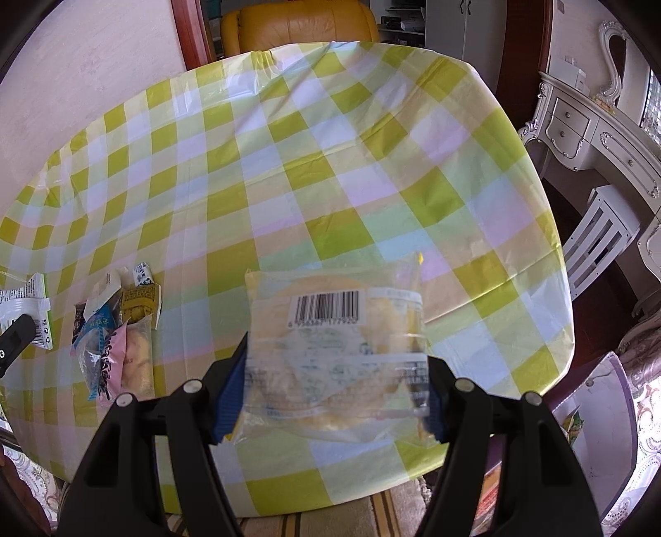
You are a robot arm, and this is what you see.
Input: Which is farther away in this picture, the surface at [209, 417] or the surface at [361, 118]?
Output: the surface at [361, 118]
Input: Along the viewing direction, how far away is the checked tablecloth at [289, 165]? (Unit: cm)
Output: roughly 31.6 cm
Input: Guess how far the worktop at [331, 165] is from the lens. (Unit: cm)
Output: roughly 30.6 cm
